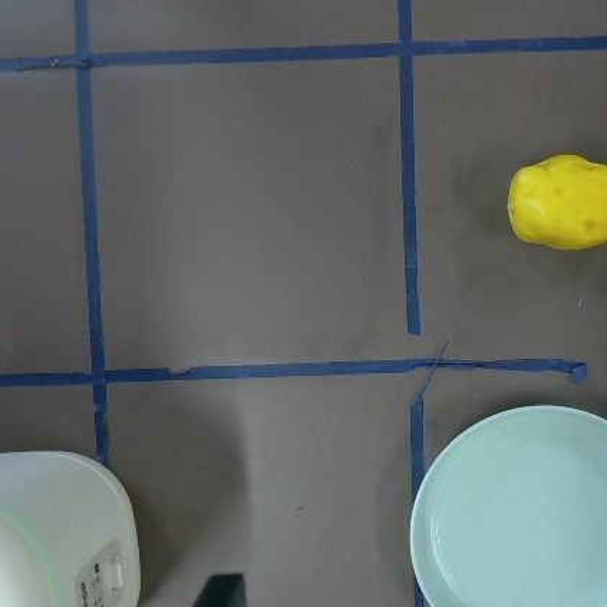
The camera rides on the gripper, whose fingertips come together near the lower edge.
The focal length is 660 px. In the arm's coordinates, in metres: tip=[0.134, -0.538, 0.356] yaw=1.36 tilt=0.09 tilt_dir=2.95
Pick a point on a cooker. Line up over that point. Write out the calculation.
Cooker: pixel (19, 560)
Spot straight below the gripper: (413, 415)
Gap right in the image ≈ -0.218 m
Gap up in the image ≈ -0.056 m
Image right, in the arm's axes = (cos(yaw), sin(yaw)) = (cos(1.36), sin(1.36)) = (0.209, 0.978)
Image up, in the arm's axes = (-sin(yaw), cos(yaw)) = (-0.978, 0.209)
Move = gap right × image right + gap up × image up = -0.218 × (0.209, 0.978) + (-0.056) × (-0.978, 0.209) = (0.009, -0.225) m
Goal = tip + move = (0.134, -0.538) + (0.009, -0.225) = (0.143, -0.763) m
Length of the move = √(0.009² + (-0.225)²) = 0.225 m
Lined up to begin with (within 0.02 m)? 0.225 ≥ 0.02, so no
